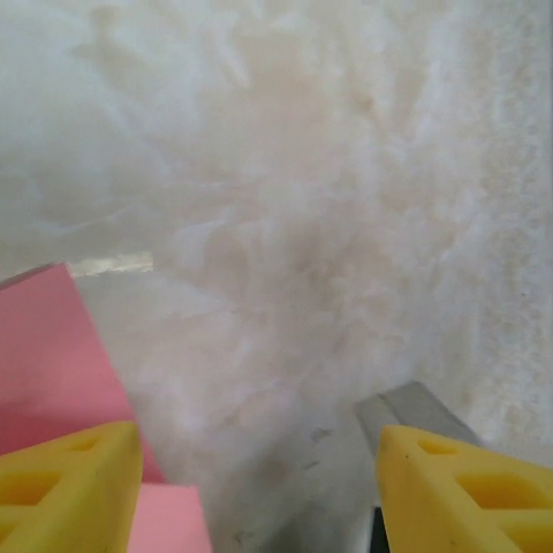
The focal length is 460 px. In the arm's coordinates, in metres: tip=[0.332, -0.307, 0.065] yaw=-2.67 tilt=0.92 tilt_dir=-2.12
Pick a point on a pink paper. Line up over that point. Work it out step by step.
Pink paper: pixel (8, 373)
Going straight down, the gripper lands at: (124, 398)
Gap right in the picture: about -0.030 m
Gap up in the picture: about 0.011 m
Picture right, in the arm's axes = (cos(yaw), sin(yaw)) = (cos(-2.67), sin(-2.67)) = (-0.891, -0.454)
Picture up, in the arm's axes = (-sin(yaw), cos(yaw)) = (0.454, -0.891)
Move = gap right * picture right + gap up * picture up = -0.030 * (-0.891, -0.454) + 0.011 * (0.454, -0.891) = (0.032, 0.004) m
Target = tip + move = (0.332, -0.307) + (0.032, 0.004) = (0.364, -0.303) m
Distance to move = sqrt(0.032^2 + 0.004^2) = 0.032 m
Already lined up (within 0.02 m)? 0.032 >= 0.02, so no
